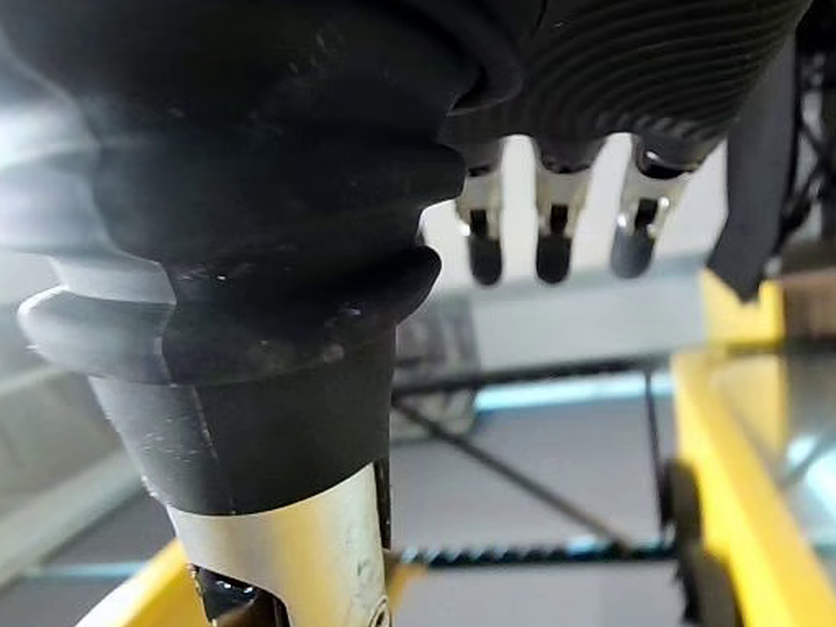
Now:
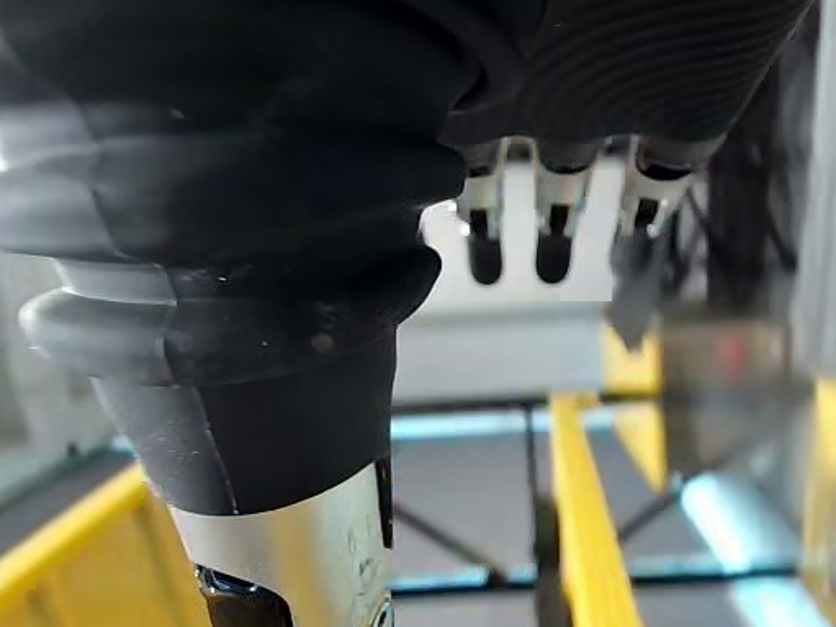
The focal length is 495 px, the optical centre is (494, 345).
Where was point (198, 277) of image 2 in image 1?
on the gripper
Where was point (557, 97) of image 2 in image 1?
on the gripper
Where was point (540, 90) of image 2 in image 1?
on the gripper
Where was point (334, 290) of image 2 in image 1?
on the gripper
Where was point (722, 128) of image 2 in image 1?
on the gripper
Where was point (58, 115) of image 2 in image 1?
on the gripper
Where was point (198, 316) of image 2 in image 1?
on the gripper
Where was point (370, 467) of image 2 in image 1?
on the gripper
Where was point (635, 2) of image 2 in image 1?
on the gripper
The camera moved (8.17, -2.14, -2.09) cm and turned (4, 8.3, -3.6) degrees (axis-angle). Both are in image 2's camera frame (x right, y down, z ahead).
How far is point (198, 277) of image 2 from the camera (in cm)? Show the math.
Match in image 1: it moves with the camera, so can't triangulate
Depth by eye ≈ 4.9 cm
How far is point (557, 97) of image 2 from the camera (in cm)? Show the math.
Match in image 1: it moves with the camera, so can't triangulate
Depth by eye ≈ 7.4 cm
